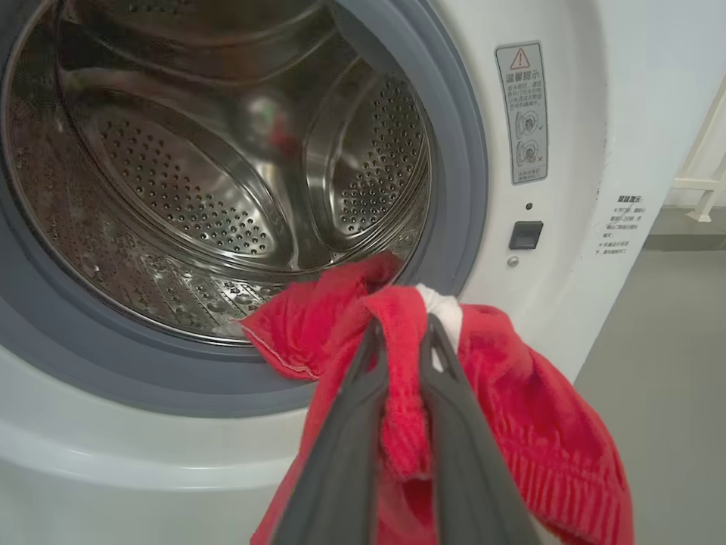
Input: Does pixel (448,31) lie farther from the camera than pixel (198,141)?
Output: nope
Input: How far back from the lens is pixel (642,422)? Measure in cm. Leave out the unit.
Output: 61.3
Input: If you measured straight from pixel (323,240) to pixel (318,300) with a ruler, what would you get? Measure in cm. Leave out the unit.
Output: 25.7
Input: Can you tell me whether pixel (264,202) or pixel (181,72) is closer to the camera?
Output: pixel (181,72)
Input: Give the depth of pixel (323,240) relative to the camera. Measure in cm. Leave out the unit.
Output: 58.7
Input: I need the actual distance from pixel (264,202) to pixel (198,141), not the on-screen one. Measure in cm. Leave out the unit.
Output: 11.7
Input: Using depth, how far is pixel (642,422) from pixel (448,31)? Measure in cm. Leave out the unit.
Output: 75.4
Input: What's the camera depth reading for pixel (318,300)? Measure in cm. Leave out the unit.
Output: 34.2
